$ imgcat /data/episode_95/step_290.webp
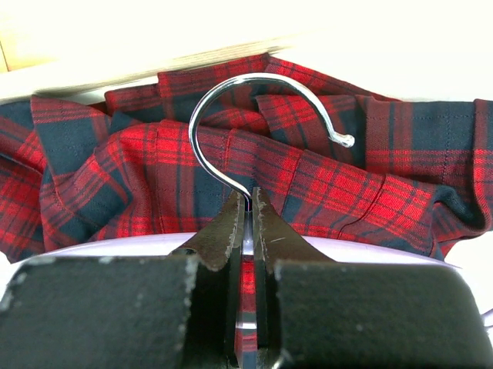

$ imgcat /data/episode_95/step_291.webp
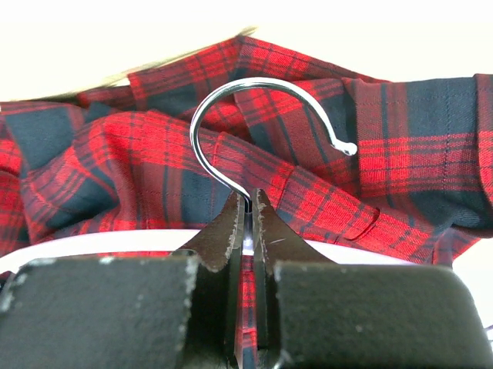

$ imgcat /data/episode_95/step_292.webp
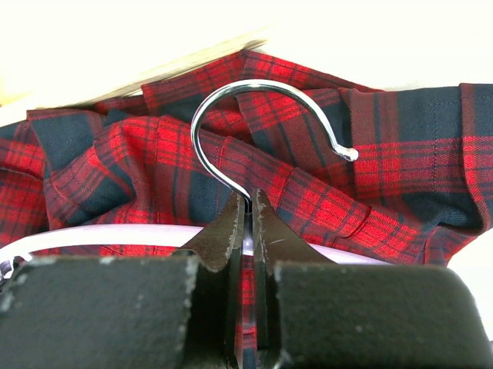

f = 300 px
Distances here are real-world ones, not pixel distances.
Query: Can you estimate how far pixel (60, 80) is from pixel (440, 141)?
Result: 353mm
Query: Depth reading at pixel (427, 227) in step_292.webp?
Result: 196mm
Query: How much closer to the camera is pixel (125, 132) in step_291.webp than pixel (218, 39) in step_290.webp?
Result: 42mm
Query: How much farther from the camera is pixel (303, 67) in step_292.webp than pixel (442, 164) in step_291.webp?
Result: 46mm
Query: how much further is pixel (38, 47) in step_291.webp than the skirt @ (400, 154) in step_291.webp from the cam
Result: 70mm
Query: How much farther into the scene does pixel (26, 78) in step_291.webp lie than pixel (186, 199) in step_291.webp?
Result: 66mm
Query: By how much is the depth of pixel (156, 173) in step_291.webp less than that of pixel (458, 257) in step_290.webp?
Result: 37mm
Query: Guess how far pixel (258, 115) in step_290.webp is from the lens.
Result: 250mm
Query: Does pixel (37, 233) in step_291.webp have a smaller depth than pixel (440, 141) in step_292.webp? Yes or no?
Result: no
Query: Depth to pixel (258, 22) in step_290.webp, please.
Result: 250mm
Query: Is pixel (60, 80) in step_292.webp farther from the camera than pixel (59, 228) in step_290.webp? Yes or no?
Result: yes
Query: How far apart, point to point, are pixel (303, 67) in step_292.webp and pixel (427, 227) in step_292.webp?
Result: 154mm
